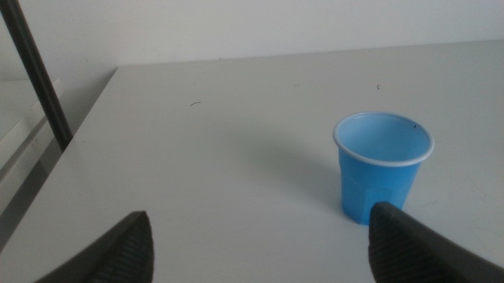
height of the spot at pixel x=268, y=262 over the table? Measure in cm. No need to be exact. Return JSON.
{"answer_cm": 0}
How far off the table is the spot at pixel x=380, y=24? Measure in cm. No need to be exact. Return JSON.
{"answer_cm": 5}
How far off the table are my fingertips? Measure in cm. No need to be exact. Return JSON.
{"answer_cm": 14}
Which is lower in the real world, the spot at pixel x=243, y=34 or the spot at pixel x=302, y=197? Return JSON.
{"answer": "spot at pixel x=302, y=197"}
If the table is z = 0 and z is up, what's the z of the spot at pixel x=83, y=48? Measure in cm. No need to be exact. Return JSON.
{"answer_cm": 4}
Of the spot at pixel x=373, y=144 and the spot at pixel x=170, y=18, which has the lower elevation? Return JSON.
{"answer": "spot at pixel x=373, y=144"}
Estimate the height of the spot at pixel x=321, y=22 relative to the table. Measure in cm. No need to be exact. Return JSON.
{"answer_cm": 6}
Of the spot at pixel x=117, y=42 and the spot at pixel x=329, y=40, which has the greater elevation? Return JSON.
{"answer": "spot at pixel x=117, y=42"}
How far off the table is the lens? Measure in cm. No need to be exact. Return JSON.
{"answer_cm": 24}
